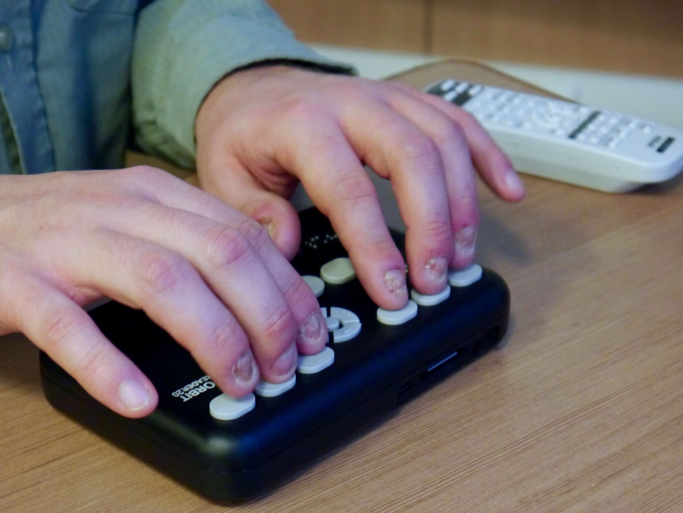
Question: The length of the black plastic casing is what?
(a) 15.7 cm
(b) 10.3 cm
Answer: a

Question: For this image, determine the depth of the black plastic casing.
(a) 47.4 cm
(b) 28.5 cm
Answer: a

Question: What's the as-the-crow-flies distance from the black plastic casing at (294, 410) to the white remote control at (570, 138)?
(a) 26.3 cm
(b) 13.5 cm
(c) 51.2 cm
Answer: a

